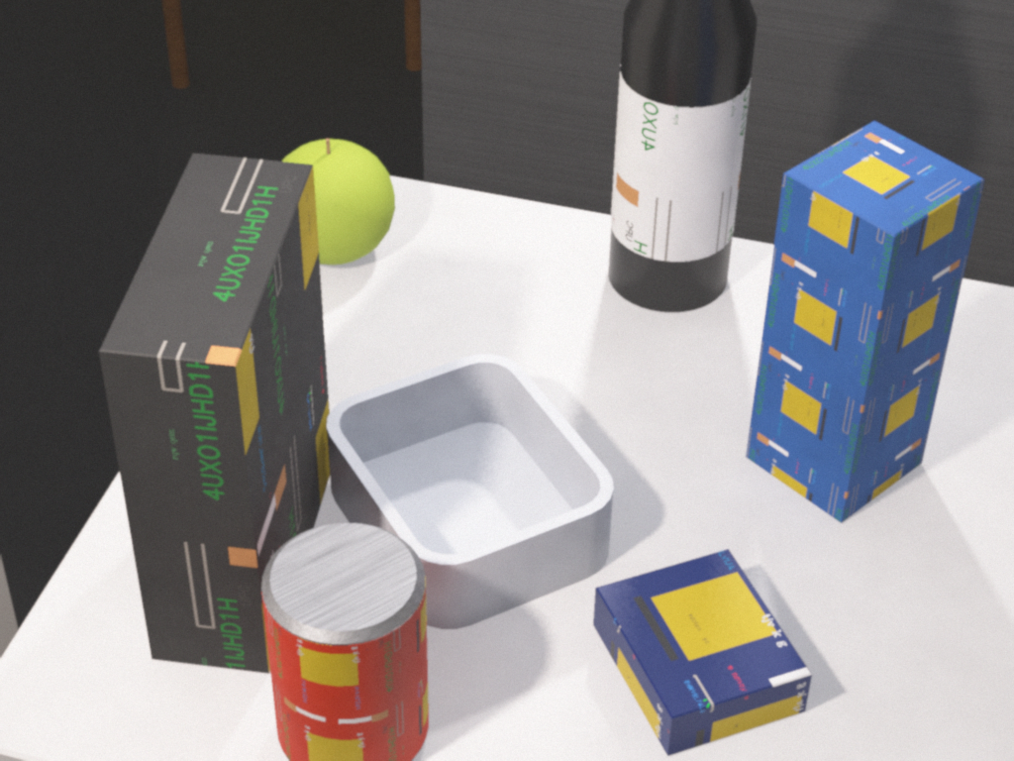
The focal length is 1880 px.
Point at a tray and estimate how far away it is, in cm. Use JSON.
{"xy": [473, 485], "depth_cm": 104.5}
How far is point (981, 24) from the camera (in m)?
1.370
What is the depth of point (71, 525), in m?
2.294
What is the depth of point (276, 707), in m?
0.886
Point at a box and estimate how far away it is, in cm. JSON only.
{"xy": [859, 315], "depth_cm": 94.4}
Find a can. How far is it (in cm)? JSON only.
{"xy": [348, 645], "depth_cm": 82.4}
